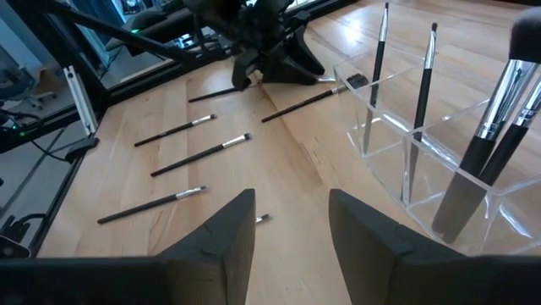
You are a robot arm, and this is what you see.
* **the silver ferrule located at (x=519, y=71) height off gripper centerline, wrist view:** Up by 0.045 meters
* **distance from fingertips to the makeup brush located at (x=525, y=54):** 0.157 meters
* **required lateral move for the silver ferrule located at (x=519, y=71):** Right
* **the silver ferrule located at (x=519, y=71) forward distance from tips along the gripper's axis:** 0.065 meters
